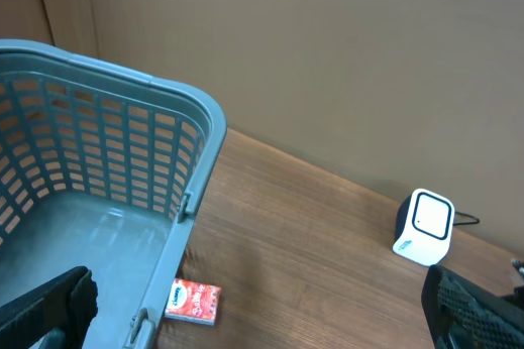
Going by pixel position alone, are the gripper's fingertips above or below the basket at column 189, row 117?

below

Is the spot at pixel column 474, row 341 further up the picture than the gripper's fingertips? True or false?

false

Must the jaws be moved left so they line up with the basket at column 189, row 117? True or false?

true

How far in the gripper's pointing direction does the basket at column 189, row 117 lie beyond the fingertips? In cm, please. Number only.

31.3

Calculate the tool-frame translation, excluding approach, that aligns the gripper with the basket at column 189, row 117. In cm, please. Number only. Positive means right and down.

[-8.6, 4.7]

